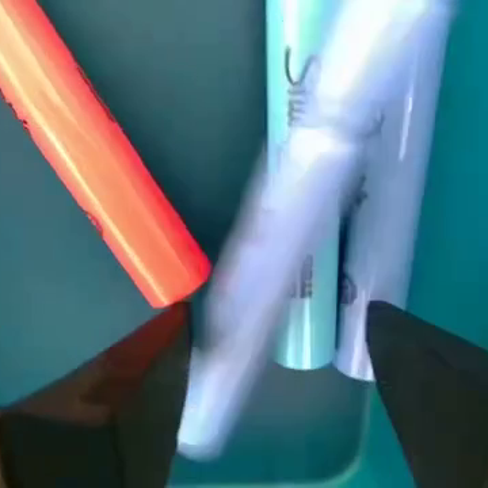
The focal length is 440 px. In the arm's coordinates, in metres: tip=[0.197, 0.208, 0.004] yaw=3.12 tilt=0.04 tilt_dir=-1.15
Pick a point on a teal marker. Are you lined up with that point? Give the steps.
Teal marker: pixel (313, 320)
Spot straight below the gripper: (284, 324)
Offset right in the image ≈ 0.007 m
Offset up in the image ≈ 0.000 m
Image right, in the arm's axes = (cos(yaw), sin(yaw)) = (cos(3.12), sin(3.12)) = (-1.000, 0.022)
Image up, in the arm's axes = (-sin(yaw), cos(yaw)) = (-0.022, -1.000)
Move = offset right × image right + offset up × image up = 0.007 × (-1.000, 0.022) + 0.000 × (-0.022, -1.000) = (-0.007, 0.000) m
Target = tip + move = (0.197, 0.208) + (-0.007, 0.000) = (0.190, 0.208) m
Length of the move = √((-0.007)² + 0.000²) = 0.007 m
Lined up (within 0.02 m)? 0.007 < 0.02, so yes
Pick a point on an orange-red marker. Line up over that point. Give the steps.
Orange-red marker: pixel (71, 156)
Spot straight below the gripper: (284, 324)
Offset right in the image ≈ -0.047 m
Offset up in the image ≈ 0.042 m
Image right, in the arm's axes = (cos(yaw), sin(yaw)) = (cos(3.12), sin(3.12)) = (-1.000, 0.022)
Image up, in the arm's axes = (-sin(yaw), cos(yaw)) = (-0.022, -1.000)
Move = offset right × image right + offset up × image up = -0.047 × (-1.000, 0.022) + 0.042 × (-0.022, -1.000) = (0.046, -0.043) m
Target = tip + move = (0.197, 0.208) + (0.046, -0.043) = (0.243, 0.165) m
Length of the move = √(0.046² + (-0.043)²) = 0.063 m
Lined up to begin with (within 0.02 m)? 0.063 ≥ 0.02, so no
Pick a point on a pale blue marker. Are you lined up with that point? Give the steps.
Pale blue marker: pixel (315, 204)
Spot straight below the gripper: (284, 324)
Offset right in the image ≈ 0.005 m
Offset up in the image ≈ 0.031 m
Image right, in the arm's axes = (cos(yaw), sin(yaw)) = (cos(3.12), sin(3.12)) = (-1.000, 0.022)
Image up, in the arm's axes = (-sin(yaw), cos(yaw)) = (-0.022, -1.000)
Move = offset right × image right + offset up × image up = 0.005 × (-1.000, 0.022) + 0.031 × (-0.022, -1.000) = (-0.006, -0.031) m
Target = tip + move = (0.197, 0.208) + (-0.006, -0.031) = (0.191, 0.177) m
Length of the move = √((-0.006)² + (-0.031)²) = 0.032 m
Lined up (within 0.02 m)? 0.032 ≥ 0.02, so no
